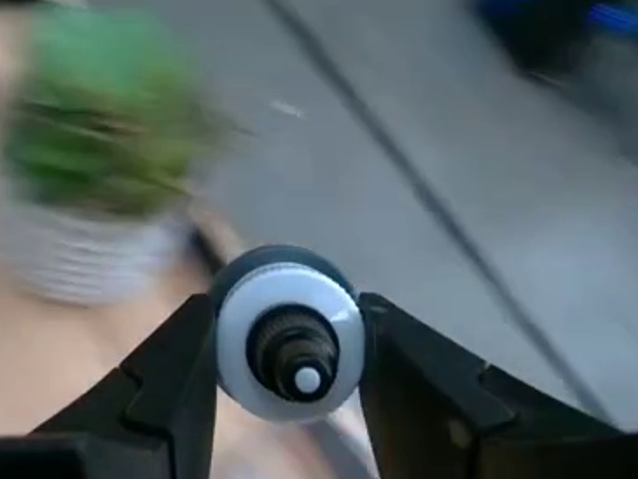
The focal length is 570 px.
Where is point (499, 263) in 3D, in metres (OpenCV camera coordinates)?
(0.579, 0.076, 1.975)

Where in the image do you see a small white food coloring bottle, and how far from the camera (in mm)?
(284, 340), 91 mm

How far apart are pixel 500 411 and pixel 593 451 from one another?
19 mm

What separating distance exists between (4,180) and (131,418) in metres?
0.266

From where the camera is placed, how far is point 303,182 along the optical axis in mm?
1719

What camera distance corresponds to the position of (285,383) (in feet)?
0.288

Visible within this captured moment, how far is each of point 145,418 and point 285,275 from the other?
0.042m

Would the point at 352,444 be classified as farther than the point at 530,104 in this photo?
No

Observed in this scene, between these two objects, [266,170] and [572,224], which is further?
[572,224]

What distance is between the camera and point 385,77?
2.162 metres

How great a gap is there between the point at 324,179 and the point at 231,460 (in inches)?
55.85

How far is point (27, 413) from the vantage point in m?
0.338

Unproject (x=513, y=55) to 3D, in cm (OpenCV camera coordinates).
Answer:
(86.0, -83.6, 268.1)

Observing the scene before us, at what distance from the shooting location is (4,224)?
310 mm

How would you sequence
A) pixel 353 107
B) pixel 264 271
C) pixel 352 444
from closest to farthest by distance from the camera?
pixel 264 271 → pixel 352 444 → pixel 353 107

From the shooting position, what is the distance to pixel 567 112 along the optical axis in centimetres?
263.4

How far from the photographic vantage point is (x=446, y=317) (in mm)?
1755

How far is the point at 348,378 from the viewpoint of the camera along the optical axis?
9.7 centimetres
